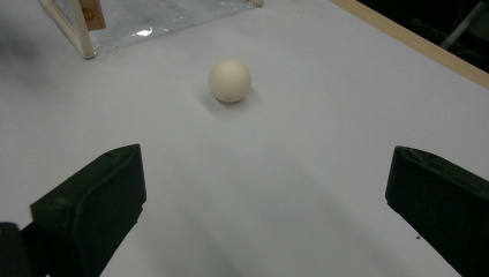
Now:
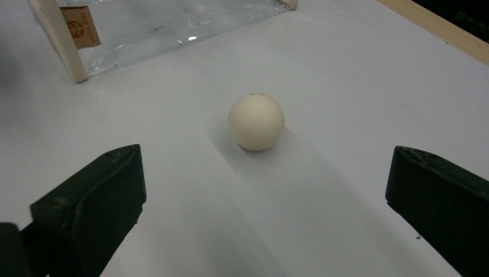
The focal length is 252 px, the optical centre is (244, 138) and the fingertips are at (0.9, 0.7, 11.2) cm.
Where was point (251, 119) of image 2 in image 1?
[226, 76]
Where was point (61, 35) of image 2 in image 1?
[78, 18]
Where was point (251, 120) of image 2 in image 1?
[226, 76]
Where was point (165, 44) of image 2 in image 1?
[156, 31]
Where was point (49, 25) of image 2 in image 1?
[58, 16]
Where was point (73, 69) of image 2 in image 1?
[83, 47]
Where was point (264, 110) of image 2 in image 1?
[236, 69]
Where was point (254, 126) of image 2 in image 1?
[228, 81]
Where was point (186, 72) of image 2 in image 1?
[174, 51]
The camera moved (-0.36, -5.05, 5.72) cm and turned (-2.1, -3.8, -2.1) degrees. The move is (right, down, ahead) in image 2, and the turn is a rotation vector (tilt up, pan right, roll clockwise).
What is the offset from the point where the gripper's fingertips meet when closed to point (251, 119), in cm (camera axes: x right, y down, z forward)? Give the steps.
Same point in image 1: (226, 76)
Lens distortion: small
Corrected for the turn = (226, 76) rotated by (2.1, 3.8, 2.1) degrees = (245, 66)
Parallax in y = 66 - 119 = -53 px
Pixels from centre = 66 - 138 = -72 px
Depth = (focal length · move down - pixels from centre · move ahead) / parallax = (252 · (-5.05) - (-72) · 5.72) / (-53) = (-1272.6 - (-411.84)) / (-53) = -860.76 / (-53) = 16.2 cm
Right of the camera = (x - centre x) · depth / focal length = (251 - 244) · 16.2 / 252 = 0.4 cm
Down from the camera = (y - centre y) · depth / focal length = (119 - 138) · 16.2 / 252 = -1.2 cm
Offset = (right, down, depth) - fingertips = (0.4, -1.2, 16.2) - (0.9, 0.7, 11.2) = (-0.5, -1.9, 5.0) cm
Would closing now pinch that exact spot? no
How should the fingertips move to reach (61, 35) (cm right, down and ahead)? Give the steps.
Same point in image 1: (78, 18)
Lens distortion: small
Corrected for the turn = (78, 18) rotated by (2.1, 3.8, 2.1) degrees = (103, 6)
Parallax in x = 103 - 61 = 42 px
Pixels from centre = 103 - 244 = -141 px
Depth = (focal length · move right - pixels from centre · move ahead) / parallax = (252 · (-0.36) - (-141) · 5.72) / 42 = (-90.72 - (-806.52)) / 42 = 715.8 / 42 = 17.0 cm
Right of the camera ≈ -12.5 cm
Down from the camera ≈ -7.0 cm
Offset = (right, down, depth) - fingertips = (-12.5, -7.0, 17.0) - (0.9, 0.7, 11.2) = (-13.4, -7.7, 5.8) cm
Would closing now pinch that exact spot? no
